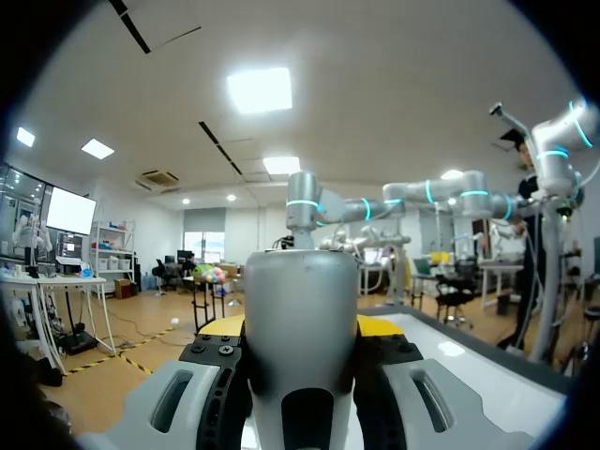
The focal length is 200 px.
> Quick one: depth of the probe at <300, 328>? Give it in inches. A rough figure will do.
3 inches
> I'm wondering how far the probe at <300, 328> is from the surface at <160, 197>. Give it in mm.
5449 millimetres
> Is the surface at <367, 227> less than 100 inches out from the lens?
Yes
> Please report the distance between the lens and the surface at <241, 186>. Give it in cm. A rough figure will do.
411 centimetres
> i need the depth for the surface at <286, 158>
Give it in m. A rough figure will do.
3.17 metres
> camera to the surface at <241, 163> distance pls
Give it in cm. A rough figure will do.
323 centimetres
